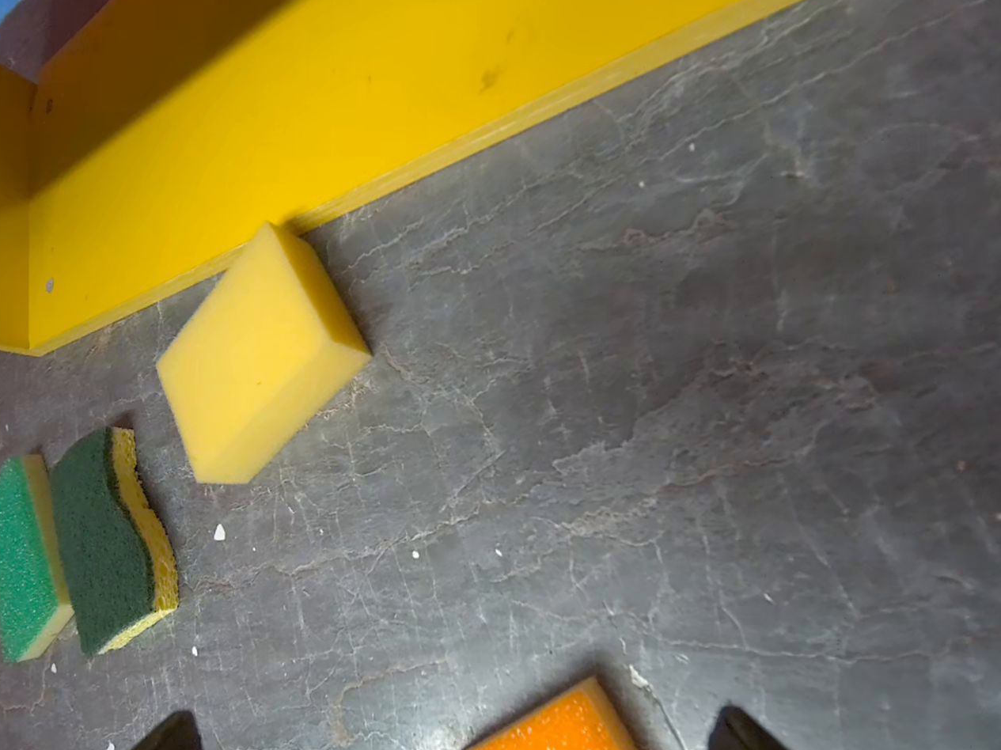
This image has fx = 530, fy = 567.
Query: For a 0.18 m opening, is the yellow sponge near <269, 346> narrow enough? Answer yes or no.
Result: yes
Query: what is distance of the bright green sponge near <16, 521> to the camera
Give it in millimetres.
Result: 361 mm or so.
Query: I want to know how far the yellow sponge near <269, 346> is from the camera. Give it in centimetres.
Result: Around 23.5 cm.
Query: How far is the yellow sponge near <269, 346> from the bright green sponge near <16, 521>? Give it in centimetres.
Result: approx 26.3 cm
